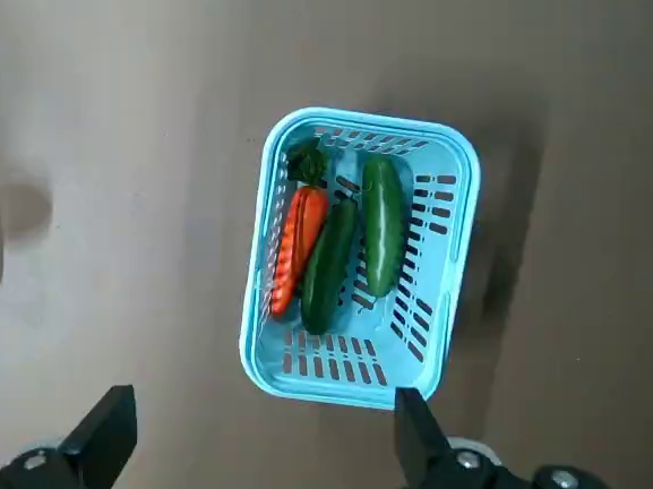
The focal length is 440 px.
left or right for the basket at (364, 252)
Hmm, right.
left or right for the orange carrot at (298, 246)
Hmm, right.
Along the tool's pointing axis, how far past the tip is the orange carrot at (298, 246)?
Roughly 367 millimeters ahead of the tips.
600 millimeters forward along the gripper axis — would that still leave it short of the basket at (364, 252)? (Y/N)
N.
